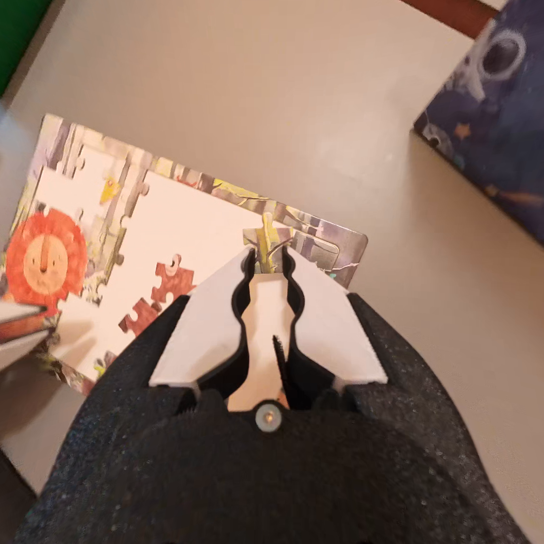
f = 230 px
The image puts the surface at column 177, row 247 at a depth of 18 cm.
Judging by eye, the surface at column 111, row 66 is 19 cm from the camera.
The surface at column 3, row 80 appears at a camera distance of 21 cm.
